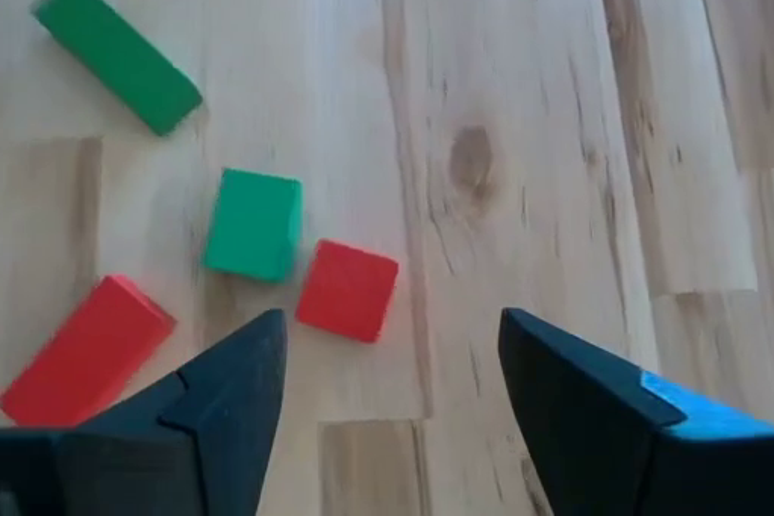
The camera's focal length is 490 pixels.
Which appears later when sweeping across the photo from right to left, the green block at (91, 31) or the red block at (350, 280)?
the green block

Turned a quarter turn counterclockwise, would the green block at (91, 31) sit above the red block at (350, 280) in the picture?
no

